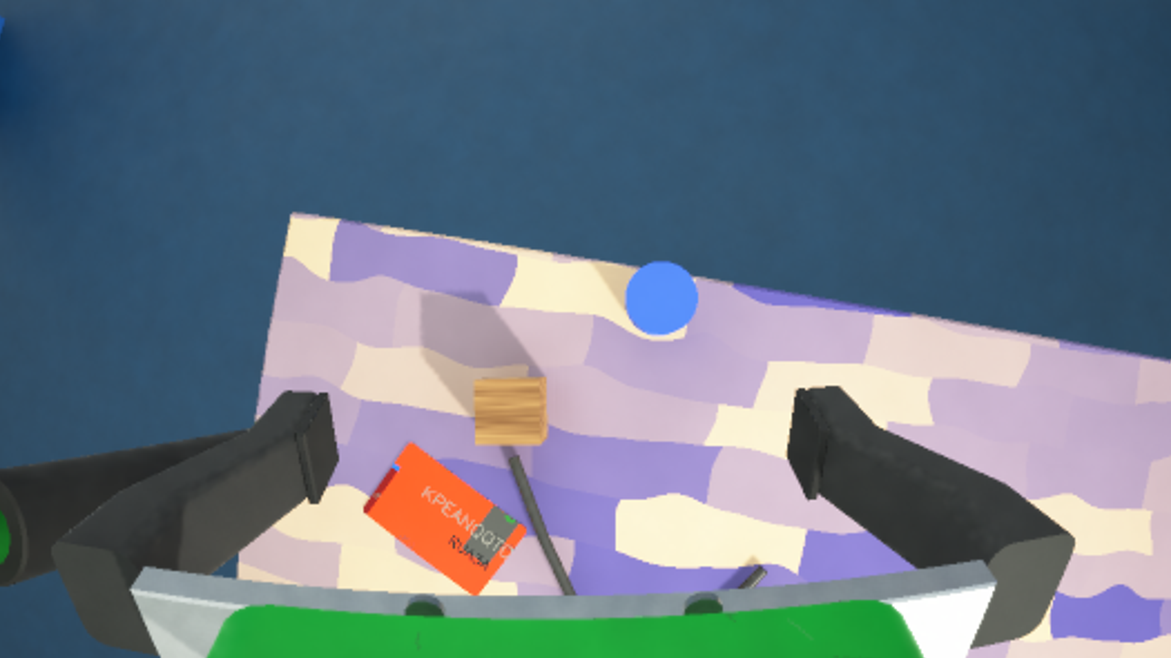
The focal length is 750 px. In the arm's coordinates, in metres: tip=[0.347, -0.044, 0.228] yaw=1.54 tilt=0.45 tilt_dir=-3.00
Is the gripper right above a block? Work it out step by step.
Block: pixel (509, 411)
Spot straight below the gripper: (602, 380)
Error right in the image ≈ -0.048 m
Error up in the image ≈ -0.014 m
Image right, in the arm's axes = (cos(yaw), sin(yaw)) = (cos(1.54), sin(1.54)) = (0.031, 1.000)
Image up, in the arm's axes = (-sin(yaw), cos(yaw)) = (-1.000, 0.031)
Move = error right × image right + error up × image up = -0.048 × (0.031, 1.000) + (-0.014) × (-1.000, 0.031) = (0.013, -0.048) m
Target = tip + move = (0.347, -0.044) + (0.013, -0.048) = (0.360, -0.092) m
Distance to move = √(0.013² + (-0.048)²) = 0.050 m
Lined up (within 0.02 m)? 0.050 ≥ 0.02, so no
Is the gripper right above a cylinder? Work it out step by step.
Cylinder: pixel (661, 297)
Spot straight below the gripper: (602, 380)
Error right in the image ≈ 0.032 m
Error up in the image ≈ 0.044 m
Image right, in the arm's axes = (cos(yaw), sin(yaw)) = (cos(1.54), sin(1.54)) = (0.031, 1.000)
Image up, in the arm's axes = (-sin(yaw), cos(yaw)) = (-1.000, 0.031)
Move = error right × image right + error up × image up = 0.032 × (0.031, 1.000) + 0.044 × (-1.000, 0.031) = (-0.043, 0.033) m
Target = tip + move = (0.347, -0.044) + (-0.043, 0.033) = (0.304, -0.011) m
Distance to move = √((-0.043)² + 0.033²) = 0.054 m
Lined up (within 0.02 m)? 0.054 ≥ 0.02, so no
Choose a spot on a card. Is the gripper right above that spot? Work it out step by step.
Card: pixel (444, 520)
Spot straight below the gripper: (602, 380)
Error right in the image ≈ -0.093 m
Error up in the image ≈ -0.082 m
Image right, in the arm's axes = (cos(yaw), sin(yaw)) = (cos(1.54), sin(1.54)) = (0.031, 1.000)
Image up, in the arm's axes = (-sin(yaw), cos(yaw)) = (-1.000, 0.031)
Move = error right × image right + error up × image up = -0.093 × (0.031, 1.000) + (-0.082) × (-1.000, 0.031) = (0.079, -0.096) m
Target = tip + move = (0.347, -0.044) + (0.079, -0.096) = (0.426, -0.140) m
Distance to move = √(0.079² + (-0.096)²) = 0.124 m
Lined up (within 0.02 m)? 0.124 ≥ 0.02, so no
